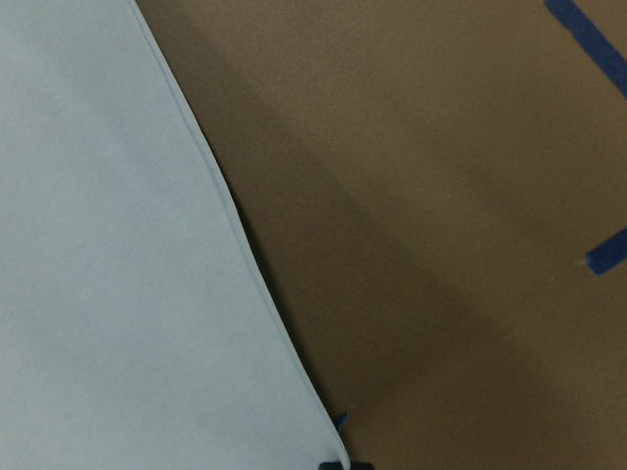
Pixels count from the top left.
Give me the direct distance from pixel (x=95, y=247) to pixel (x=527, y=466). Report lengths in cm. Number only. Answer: 21.8
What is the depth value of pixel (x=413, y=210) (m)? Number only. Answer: 0.218
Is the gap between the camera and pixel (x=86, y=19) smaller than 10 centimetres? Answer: No
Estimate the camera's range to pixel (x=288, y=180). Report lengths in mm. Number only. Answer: 230
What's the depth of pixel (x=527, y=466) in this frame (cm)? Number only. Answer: 20.0
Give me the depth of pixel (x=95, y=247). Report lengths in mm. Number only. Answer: 242
